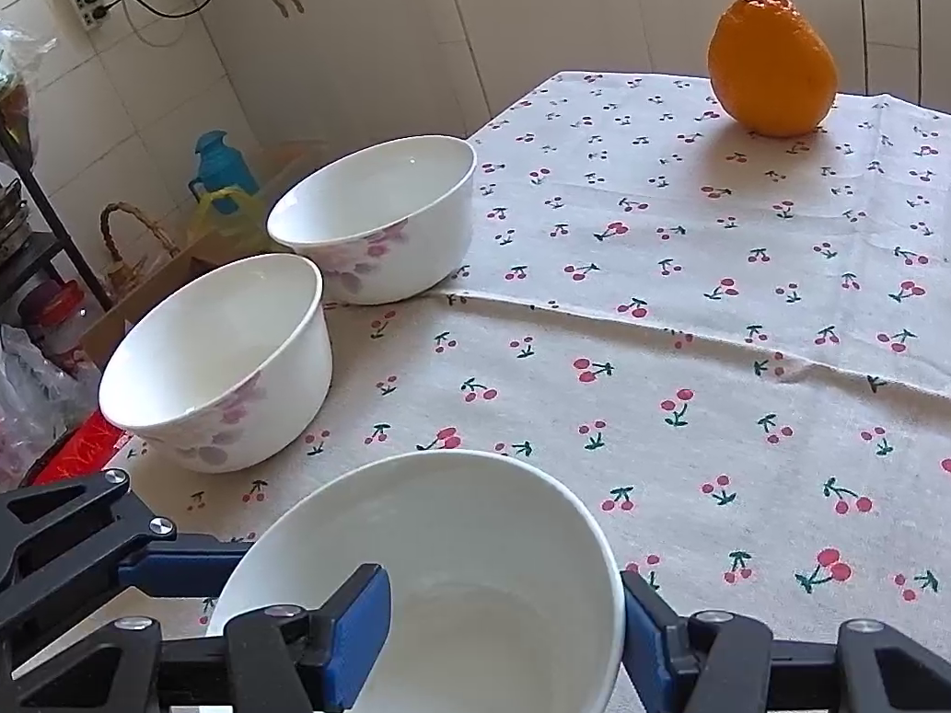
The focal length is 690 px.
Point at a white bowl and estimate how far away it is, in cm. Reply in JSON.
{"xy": [376, 240], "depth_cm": 28.7}
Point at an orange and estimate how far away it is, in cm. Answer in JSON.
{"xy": [770, 65], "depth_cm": 33.3}
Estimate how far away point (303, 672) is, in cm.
9.5
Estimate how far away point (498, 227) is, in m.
0.366
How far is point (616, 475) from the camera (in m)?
0.235
